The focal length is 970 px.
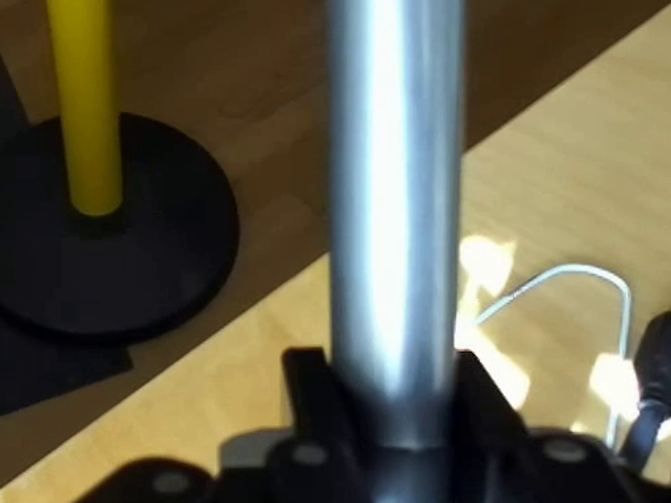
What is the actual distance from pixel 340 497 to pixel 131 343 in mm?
1037

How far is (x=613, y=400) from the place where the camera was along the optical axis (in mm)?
296

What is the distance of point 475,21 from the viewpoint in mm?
1545

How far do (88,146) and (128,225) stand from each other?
0.491 feet

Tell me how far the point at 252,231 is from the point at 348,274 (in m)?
1.10

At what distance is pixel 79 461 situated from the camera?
0.26 metres

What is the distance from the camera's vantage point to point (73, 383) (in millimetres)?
1088

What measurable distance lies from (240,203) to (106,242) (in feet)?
0.66

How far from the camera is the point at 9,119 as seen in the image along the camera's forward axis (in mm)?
1301

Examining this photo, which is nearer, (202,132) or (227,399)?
(227,399)

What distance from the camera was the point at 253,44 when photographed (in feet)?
4.74

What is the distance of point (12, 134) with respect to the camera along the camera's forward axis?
1289 mm

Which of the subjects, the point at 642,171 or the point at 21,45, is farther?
the point at 21,45

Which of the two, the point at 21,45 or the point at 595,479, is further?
the point at 21,45

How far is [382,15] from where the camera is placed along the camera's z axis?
13.8 cm

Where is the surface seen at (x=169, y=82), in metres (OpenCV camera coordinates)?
(-0.239, -0.242, 1.377)

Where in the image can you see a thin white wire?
(572, 269)

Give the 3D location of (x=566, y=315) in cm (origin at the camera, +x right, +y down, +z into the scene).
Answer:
(7.1, 2.0, 31.2)
